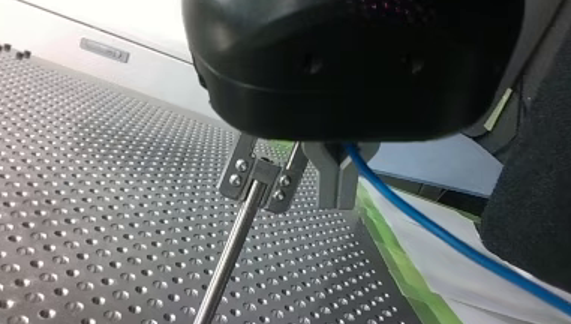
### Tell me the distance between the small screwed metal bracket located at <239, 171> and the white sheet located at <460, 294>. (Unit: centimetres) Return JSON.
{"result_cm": 37.3}

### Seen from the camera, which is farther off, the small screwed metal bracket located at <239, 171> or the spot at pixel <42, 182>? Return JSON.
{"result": "spot at pixel <42, 182>"}

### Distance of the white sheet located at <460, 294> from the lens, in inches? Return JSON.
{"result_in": 18.5}

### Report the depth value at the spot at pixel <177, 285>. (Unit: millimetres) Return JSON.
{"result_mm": 298}

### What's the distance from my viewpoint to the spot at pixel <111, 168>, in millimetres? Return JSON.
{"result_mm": 444}

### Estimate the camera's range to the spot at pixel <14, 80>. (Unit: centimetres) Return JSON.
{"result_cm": 59.4}

